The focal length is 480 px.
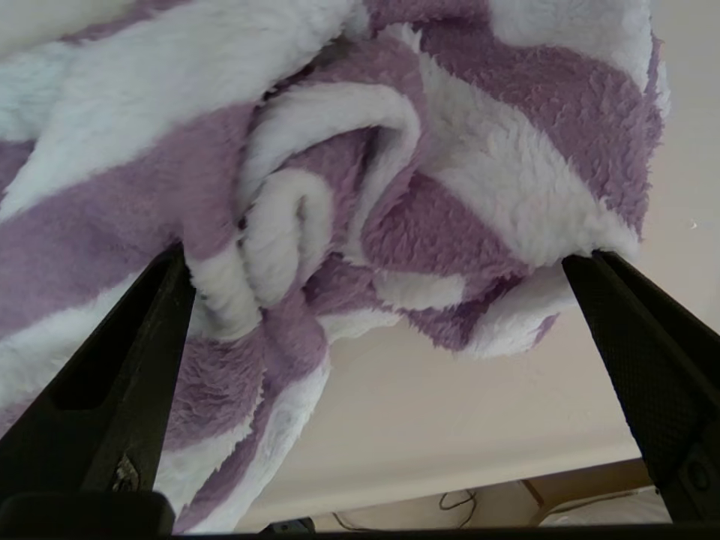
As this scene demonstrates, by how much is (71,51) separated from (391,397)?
0.498 feet

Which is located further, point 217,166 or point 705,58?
point 705,58

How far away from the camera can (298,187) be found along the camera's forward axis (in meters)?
0.105

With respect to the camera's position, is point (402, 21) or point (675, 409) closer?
point (675, 409)

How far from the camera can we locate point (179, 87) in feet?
0.341

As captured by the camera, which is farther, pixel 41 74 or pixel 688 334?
pixel 41 74

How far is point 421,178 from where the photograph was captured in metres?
0.115

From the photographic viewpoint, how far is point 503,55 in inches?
4.76

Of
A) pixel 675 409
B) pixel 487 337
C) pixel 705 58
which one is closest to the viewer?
pixel 675 409

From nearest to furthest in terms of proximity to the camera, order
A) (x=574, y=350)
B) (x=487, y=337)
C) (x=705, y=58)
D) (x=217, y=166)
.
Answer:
(x=217, y=166), (x=487, y=337), (x=705, y=58), (x=574, y=350)

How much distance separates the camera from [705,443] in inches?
2.94

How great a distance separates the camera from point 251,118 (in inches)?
4.12

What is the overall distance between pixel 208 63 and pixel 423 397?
14.4 cm

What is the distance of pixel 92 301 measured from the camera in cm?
11.6

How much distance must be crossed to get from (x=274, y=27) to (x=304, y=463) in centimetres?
15.7

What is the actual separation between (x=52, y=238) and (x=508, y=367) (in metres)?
0.167

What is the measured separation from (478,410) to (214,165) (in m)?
0.154

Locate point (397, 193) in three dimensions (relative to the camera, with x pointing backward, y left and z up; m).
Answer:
(-0.112, -0.009, 0.018)

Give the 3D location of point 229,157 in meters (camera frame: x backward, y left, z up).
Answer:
(-0.102, 0.028, 0.024)

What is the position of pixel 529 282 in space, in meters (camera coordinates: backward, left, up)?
(-0.125, -0.044, -0.003)

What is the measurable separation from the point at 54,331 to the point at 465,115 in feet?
0.377

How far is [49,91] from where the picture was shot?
118mm

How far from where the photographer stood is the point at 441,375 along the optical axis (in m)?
0.192
